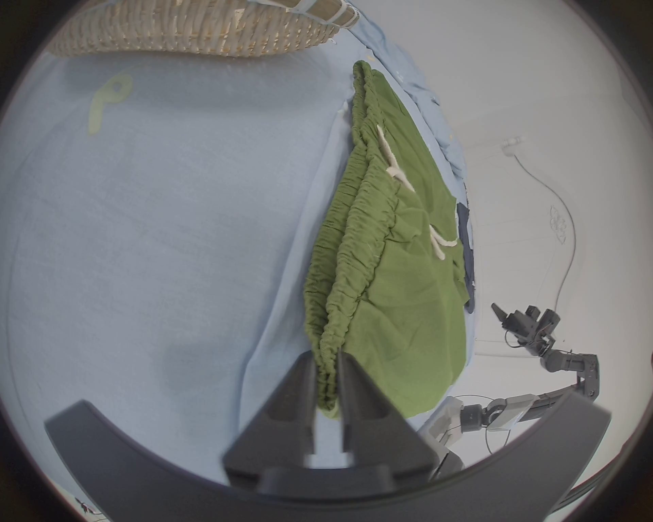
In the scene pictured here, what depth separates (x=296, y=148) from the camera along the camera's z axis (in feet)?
0.346

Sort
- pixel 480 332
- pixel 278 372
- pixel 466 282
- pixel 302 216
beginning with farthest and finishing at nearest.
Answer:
pixel 480 332 > pixel 466 282 > pixel 302 216 > pixel 278 372

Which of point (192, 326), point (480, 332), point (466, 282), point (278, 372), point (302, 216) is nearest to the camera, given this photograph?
point (192, 326)

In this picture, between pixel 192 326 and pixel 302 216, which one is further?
pixel 302 216

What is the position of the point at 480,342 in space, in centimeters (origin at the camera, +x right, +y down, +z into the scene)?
(81.7, 43.0, 69.6)

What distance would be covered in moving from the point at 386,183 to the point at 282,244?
8.2cm

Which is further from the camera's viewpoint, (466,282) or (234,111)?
(466,282)

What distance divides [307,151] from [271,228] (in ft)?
0.212

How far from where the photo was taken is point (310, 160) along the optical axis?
0.367 ft

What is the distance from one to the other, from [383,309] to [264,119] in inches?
5.71

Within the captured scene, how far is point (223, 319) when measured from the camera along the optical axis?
0.234 ft

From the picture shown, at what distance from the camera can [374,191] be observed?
108 mm

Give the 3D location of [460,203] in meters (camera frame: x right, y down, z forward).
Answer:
(0.553, -0.243, 0.602)

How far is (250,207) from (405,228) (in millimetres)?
99

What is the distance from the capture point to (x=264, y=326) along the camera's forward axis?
84mm

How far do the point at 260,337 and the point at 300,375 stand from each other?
2.7 cm

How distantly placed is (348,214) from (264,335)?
0.278 ft

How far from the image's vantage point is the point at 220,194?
7.5 cm

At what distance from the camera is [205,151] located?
6.9cm

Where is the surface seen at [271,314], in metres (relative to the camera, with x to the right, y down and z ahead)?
(-0.028, 0.027, 0.087)

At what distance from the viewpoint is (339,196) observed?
0.374ft

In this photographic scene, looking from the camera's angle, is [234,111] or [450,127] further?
[450,127]

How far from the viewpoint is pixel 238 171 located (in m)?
0.081
